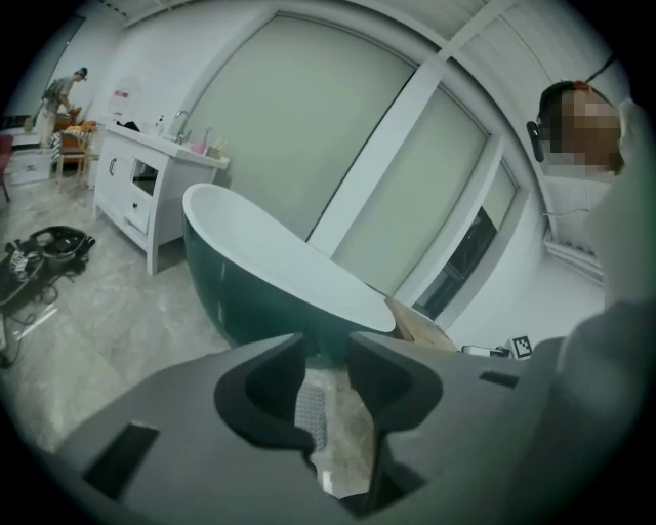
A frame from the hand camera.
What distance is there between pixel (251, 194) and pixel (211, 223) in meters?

about 0.554 meters

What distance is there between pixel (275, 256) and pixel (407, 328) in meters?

about 0.900 meters

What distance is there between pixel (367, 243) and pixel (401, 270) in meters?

about 0.463 meters

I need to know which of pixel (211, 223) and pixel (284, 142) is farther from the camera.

pixel (284, 142)

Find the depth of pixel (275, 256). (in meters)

about 0.943 meters

